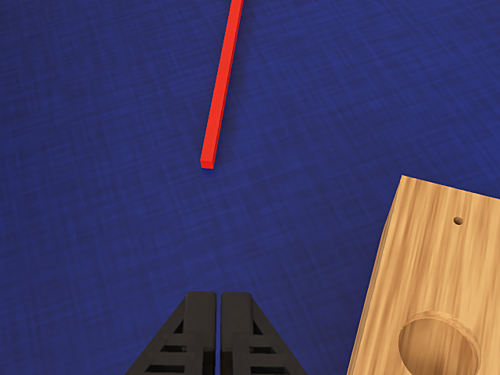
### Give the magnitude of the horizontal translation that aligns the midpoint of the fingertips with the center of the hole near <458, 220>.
143 mm

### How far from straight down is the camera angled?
32 deg

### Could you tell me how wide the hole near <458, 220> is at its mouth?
5 mm

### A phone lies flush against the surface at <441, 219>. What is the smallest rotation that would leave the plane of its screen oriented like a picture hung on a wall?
90 deg

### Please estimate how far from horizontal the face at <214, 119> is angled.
1 deg

